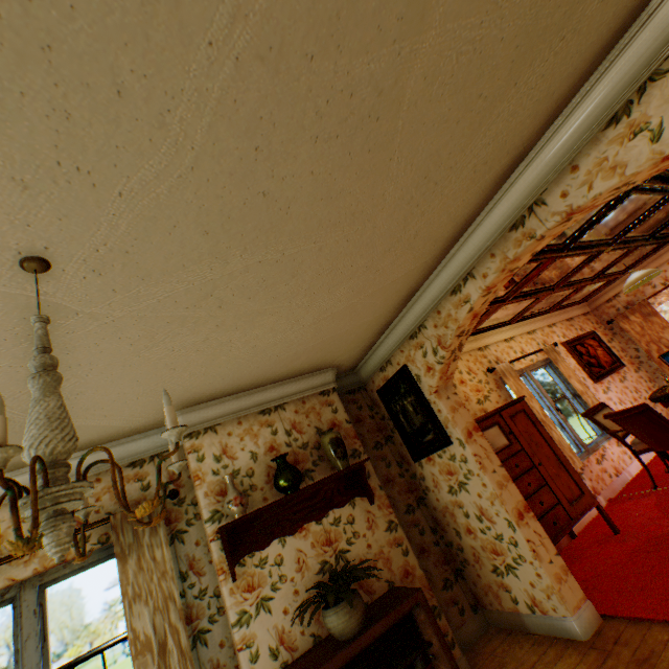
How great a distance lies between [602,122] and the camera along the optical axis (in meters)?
2.02

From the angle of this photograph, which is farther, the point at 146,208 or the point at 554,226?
the point at 554,226

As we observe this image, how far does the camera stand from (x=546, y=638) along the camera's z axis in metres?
3.00

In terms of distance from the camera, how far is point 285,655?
106 inches

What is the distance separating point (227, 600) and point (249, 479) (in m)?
0.94

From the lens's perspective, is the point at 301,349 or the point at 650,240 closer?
the point at 301,349

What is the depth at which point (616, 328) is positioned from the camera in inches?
313

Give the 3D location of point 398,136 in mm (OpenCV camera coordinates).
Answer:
(336, -1036, 1749)

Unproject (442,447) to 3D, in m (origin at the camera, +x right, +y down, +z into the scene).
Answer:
(1.19, 1.25, 3.67)

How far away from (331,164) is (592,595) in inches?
175

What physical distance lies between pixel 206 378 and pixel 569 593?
3719 millimetres

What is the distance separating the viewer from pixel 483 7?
4.57ft

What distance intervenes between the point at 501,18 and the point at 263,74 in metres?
1.09

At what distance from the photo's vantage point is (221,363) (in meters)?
2.95

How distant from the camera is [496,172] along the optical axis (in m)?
2.37

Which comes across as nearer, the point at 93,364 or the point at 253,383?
the point at 93,364

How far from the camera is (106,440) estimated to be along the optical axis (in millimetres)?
3246

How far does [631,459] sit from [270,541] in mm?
6427

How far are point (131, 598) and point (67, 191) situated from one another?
3110 millimetres

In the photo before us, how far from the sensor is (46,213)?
133 centimetres

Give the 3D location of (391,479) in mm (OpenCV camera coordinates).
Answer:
(709, 1802, 4164)

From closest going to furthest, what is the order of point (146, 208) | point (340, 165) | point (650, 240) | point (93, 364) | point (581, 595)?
point (146, 208), point (340, 165), point (93, 364), point (581, 595), point (650, 240)

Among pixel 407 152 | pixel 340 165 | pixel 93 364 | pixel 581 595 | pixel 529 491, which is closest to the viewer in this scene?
pixel 340 165
